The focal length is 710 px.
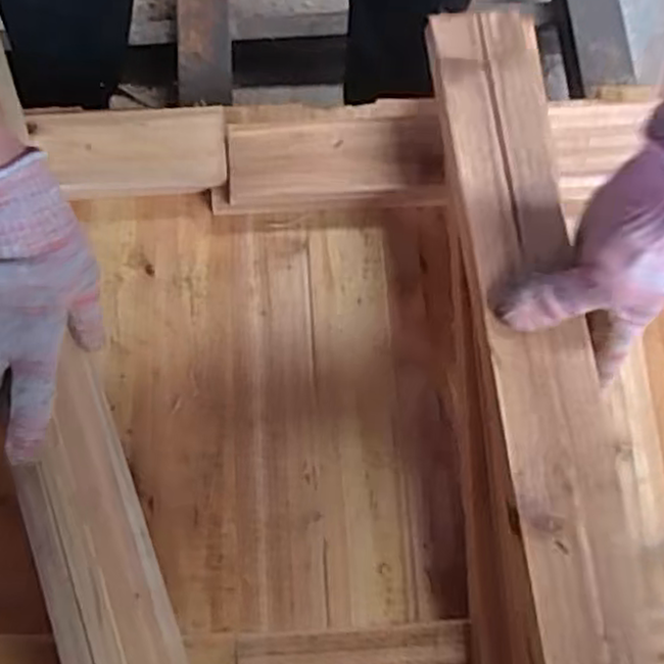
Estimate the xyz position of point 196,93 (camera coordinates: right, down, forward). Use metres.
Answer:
(-0.168, -0.291, 0.862)

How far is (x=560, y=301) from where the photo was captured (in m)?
0.446

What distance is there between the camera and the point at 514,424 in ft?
1.456

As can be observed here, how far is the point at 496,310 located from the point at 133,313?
0.270 metres

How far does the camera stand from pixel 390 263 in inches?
22.87

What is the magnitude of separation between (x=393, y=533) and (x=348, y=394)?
0.346 feet

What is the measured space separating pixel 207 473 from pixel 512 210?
277 millimetres

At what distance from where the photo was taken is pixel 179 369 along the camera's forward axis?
53.6 cm

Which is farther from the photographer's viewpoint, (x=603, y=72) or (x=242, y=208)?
(x=603, y=72)

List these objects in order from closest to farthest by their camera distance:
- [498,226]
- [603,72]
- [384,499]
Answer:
[498,226] → [384,499] → [603,72]

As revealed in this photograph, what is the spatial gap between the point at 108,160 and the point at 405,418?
0.995 feet

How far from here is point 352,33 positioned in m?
0.824

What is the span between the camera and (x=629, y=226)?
426mm

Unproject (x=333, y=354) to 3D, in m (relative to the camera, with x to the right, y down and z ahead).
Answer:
(-0.002, 0.018, 0.554)

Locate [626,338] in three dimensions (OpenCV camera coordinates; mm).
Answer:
(180, 5, 479)

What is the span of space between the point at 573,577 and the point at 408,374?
0.187 meters

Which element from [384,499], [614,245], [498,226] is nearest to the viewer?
[614,245]

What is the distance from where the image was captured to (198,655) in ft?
1.478

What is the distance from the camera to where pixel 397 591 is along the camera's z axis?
512 mm

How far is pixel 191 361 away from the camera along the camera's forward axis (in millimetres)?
540

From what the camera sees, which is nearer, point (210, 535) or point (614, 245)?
point (614, 245)

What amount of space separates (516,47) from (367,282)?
192 millimetres
